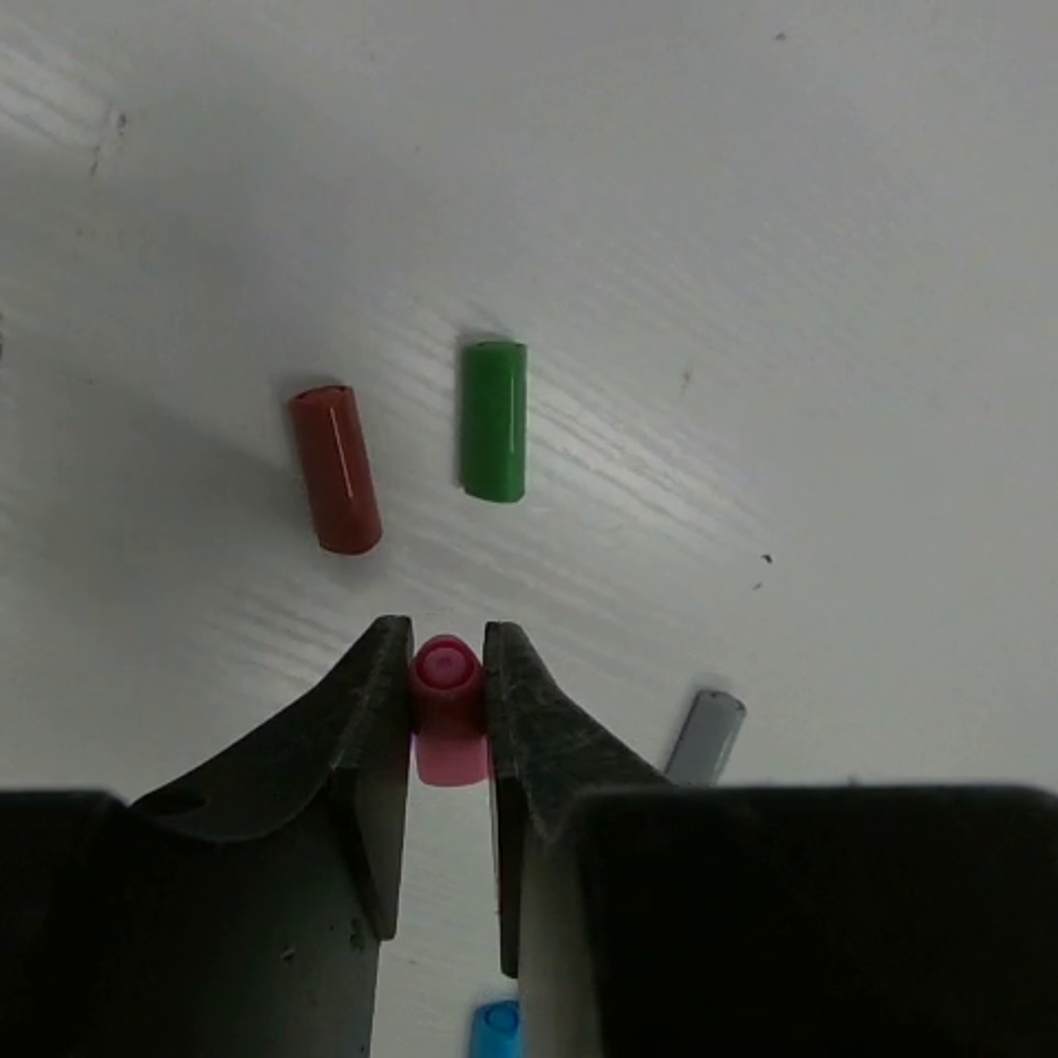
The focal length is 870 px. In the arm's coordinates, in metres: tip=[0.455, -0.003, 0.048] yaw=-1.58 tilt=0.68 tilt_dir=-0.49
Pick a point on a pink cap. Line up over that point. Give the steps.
Pink cap: at (444, 677)
Going straight down, the gripper lands at: (448, 635)
Error right in the picture ≈ -0.005 m
Error up in the picture ≈ -0.001 m
Picture right, in the arm's axes = (cos(yaw), sin(yaw)) = (cos(-1.58), sin(-1.58)) = (-0.009, -1.000)
Picture up, in the arm's axes = (-sin(yaw), cos(yaw)) = (1.000, -0.009)
Move = error right · picture right + error up · picture up = -0.005 · (-0.009, -1.000) + (-0.001) · (1.000, -0.009) = (-0.001, 0.005) m
Goal = tip + move = (0.455, -0.003) + (-0.001, 0.005) = (0.454, 0.002) m
Distance to move = √((-0.001)² + 0.005²) = 0.005 m
Lined up before the move (within 0.02 m)? 0.005 < 0.02, so yes
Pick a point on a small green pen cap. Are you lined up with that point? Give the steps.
Small green pen cap: at (492, 364)
Going straight down, the gripper lands at: (448, 635)
Error right in the picture ≈ 0.018 m
Error up in the picture ≈ 0.043 m
Picture right, in the arm's axes = (cos(yaw), sin(yaw)) = (cos(-1.58), sin(-1.58)) = (-0.009, -1.000)
Picture up, in the arm's axes = (-sin(yaw), cos(yaw)) = (1.000, -0.009)
Move = error right · picture right + error up · picture up = 0.018 · (-0.009, -1.000) + 0.043 · (1.000, -0.009) = (0.043, -0.018) m
Goal = tip + move = (0.455, -0.003) + (0.043, -0.018) = (0.498, -0.021) m
Distance to move = √(0.043² + (-0.018)²) = 0.047 m
Lined up (within 0.02 m)? 0.047 ≥ 0.02, so no
